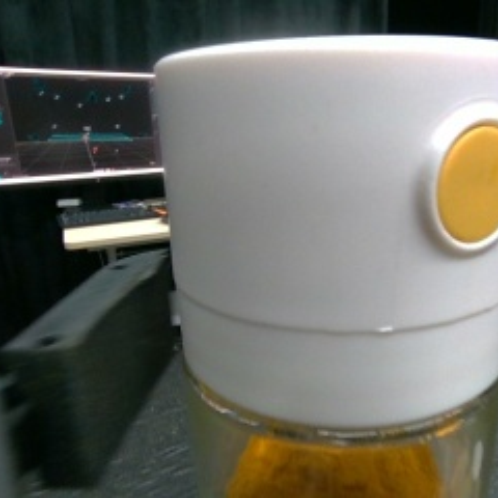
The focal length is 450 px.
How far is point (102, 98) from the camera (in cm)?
144.5
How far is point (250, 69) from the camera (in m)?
0.054
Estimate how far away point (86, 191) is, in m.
1.514
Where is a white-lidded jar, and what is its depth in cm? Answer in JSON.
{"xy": [347, 140], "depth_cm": 5.4}
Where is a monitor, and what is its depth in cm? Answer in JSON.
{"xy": [67, 119], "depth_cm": 140.3}
